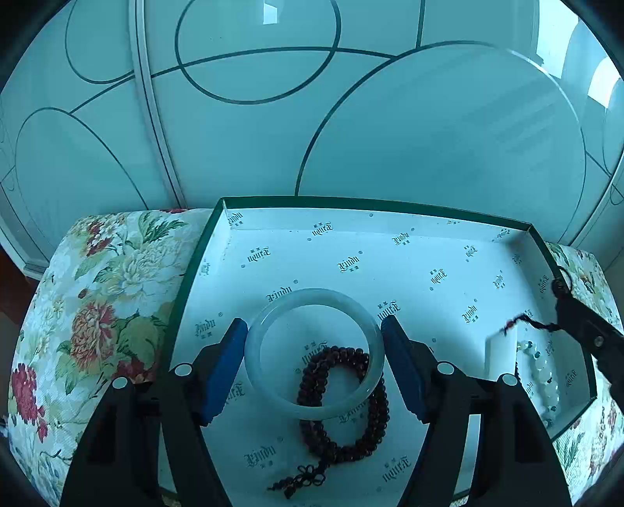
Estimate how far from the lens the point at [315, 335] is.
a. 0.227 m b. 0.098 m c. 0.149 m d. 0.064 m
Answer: c
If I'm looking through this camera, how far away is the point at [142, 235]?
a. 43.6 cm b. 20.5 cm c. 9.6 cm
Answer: b
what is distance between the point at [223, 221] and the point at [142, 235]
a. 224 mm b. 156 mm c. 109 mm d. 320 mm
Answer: c
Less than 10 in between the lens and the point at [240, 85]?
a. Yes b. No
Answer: a
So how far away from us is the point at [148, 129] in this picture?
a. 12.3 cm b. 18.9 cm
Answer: b
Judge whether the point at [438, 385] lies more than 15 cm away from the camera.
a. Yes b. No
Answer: b
